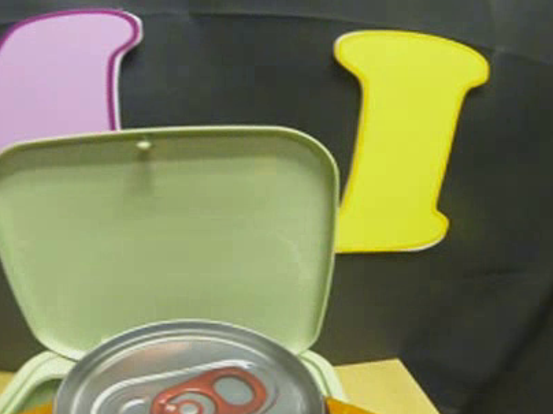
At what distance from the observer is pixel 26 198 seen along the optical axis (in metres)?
0.231

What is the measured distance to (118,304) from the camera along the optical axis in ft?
0.866

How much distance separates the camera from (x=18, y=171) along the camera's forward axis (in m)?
0.225

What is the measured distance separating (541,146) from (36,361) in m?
0.614

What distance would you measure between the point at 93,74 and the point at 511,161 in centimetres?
48.7

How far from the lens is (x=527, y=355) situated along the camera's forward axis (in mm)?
687

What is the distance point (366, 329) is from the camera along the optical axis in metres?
0.596

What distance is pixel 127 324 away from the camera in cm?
27.0

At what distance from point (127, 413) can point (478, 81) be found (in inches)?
19.00

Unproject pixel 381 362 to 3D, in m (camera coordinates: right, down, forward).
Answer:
(0.181, 0.281, 0.654)

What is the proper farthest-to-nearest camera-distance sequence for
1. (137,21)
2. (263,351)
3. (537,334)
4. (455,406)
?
(455,406) → (537,334) → (137,21) → (263,351)

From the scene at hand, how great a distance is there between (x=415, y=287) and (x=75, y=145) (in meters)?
0.486

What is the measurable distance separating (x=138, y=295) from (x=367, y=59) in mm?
318

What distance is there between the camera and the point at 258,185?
253 mm

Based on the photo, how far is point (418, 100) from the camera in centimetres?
42.5

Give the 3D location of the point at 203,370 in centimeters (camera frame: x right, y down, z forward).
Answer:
(-1.6, 4.4, 9.6)

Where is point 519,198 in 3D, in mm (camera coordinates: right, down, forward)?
(335, -19, 527)

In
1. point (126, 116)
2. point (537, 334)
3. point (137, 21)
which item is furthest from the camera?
point (537, 334)

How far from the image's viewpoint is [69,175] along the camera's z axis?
0.233 metres

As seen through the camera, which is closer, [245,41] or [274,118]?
[245,41]

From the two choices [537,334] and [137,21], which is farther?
[537,334]

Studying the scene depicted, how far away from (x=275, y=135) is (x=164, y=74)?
0.583 ft

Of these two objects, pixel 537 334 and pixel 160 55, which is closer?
pixel 160 55
